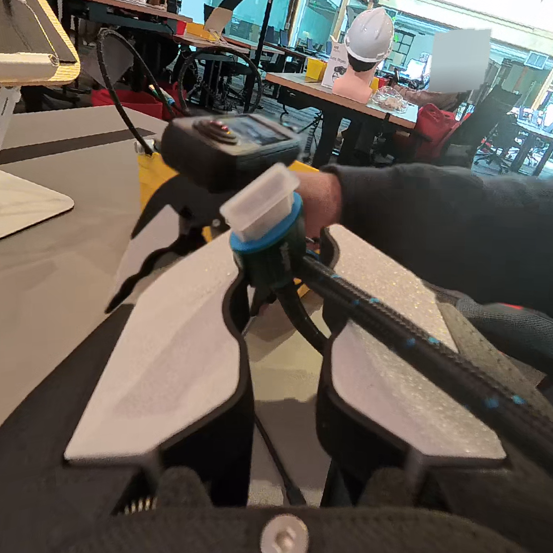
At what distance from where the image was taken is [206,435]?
0.068 m

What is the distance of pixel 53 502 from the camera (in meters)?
0.059

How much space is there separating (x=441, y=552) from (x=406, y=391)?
0.089 ft

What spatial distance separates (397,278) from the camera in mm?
100

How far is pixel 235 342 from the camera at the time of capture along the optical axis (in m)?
0.083

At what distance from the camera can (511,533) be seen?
0.053 m

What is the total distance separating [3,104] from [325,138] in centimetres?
171.9

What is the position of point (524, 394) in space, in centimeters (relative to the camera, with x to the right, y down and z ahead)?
(4.4, 2.0, 7.0)

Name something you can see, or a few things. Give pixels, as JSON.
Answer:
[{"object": "braided cable", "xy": [456, 365]}]

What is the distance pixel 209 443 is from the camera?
70mm

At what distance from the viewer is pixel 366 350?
0.265ft

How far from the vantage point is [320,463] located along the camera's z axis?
31.8 cm

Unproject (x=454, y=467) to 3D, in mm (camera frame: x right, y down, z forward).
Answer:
(27, 29, 61)
